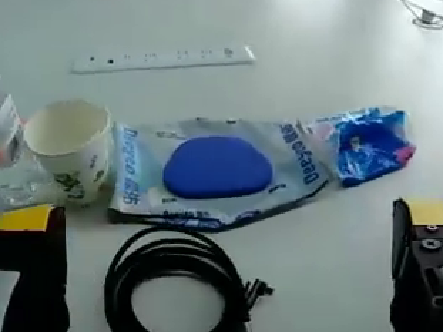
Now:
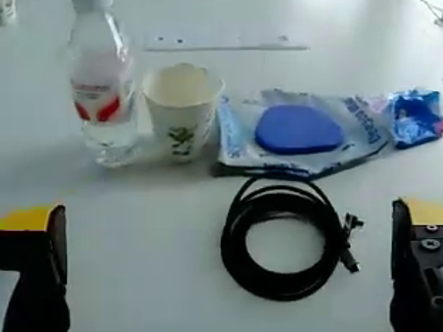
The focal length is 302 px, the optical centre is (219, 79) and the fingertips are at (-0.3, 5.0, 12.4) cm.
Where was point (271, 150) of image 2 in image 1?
[179, 193]
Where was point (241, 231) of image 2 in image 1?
[126, 288]
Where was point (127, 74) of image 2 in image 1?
[1, 120]
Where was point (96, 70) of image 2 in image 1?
out of view
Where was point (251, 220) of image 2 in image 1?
[139, 277]
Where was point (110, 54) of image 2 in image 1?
out of view
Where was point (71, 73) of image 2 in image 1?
out of view
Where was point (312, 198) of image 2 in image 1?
[211, 257]
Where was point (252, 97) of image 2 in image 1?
[168, 129]
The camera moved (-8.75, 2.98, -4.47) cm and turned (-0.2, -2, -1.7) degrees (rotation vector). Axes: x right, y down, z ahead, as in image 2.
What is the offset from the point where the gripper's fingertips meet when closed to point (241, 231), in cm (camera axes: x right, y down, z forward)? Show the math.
Match in image 1: (126, 288)
Lens distortion: too large to triangulate
Depth by eye: about 23.1 cm
Right of the camera: about 1.9 cm
Down from the camera: about 12.8 cm
From the fingertips = (right, down, depth) - fingertips = (1.9, 12.8, 23.1) - (-0.3, 5.0, 12.4) = (2.2, 7.8, 10.7) cm
Between the fingers? no
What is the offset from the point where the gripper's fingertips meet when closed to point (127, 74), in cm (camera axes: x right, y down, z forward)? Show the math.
Match in image 1: (1, 120)
Lens distortion: too large to triangulate
Depth by eye: about 23.8 cm
Right of the camera: about -7.5 cm
Down from the camera: about -0.4 cm
From the fingertips = (right, down, depth) - fingertips = (-7.5, -0.4, 23.8) - (-0.3, 5.0, 12.4) = (-7.2, -5.4, 11.4) cm
Between the fingers? no
